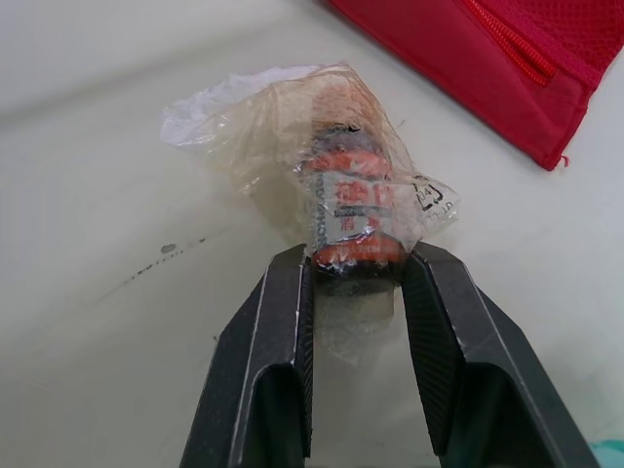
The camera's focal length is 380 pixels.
From the camera, how far is the spot at 112,256, in cm? Just the number. -> 10.0
The spot at 408,171 or the spot at 455,128: which one is nearer the camera? -> spot at 408,171
How far is the spot at 439,439 from me, looking through this camera, in cm? Just the number. -> 6.8
What's the camera depth reading for the spot at 215,85, in cm? Just the number. -> 12.0
